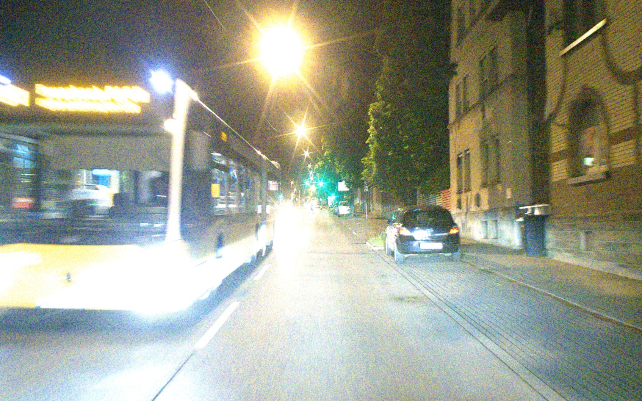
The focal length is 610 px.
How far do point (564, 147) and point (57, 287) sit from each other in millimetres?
12142

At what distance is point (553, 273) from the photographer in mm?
12611

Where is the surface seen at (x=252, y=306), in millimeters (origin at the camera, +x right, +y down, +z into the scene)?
(-1046, 1533, 9331)

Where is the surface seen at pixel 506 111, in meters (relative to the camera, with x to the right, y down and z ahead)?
(5.99, -2.72, 19.58)

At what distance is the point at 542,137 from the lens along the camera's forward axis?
18930 millimetres

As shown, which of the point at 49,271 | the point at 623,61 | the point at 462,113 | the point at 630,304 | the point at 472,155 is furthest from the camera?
the point at 462,113

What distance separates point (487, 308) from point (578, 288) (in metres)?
2.47

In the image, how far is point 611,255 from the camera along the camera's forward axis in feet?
41.0

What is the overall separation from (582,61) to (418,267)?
5.97m

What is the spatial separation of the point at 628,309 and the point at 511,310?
1570 mm

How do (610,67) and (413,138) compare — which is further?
(413,138)

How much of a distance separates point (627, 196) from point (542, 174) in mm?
7006

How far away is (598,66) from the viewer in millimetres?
13118

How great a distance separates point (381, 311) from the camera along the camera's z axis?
9.11m

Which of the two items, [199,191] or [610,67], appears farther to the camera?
[610,67]

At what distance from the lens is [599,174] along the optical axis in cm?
1299

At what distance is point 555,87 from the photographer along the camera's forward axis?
1563cm

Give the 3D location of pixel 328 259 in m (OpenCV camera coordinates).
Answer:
(0.21, 1.60, 17.48)

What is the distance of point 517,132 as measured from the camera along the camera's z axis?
18.9m

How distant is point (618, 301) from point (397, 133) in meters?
13.4

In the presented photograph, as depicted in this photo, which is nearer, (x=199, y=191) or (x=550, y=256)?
(x=199, y=191)

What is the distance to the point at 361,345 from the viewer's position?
22.7ft

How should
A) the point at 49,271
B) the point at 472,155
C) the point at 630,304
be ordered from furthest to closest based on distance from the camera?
the point at 472,155 → the point at 630,304 → the point at 49,271
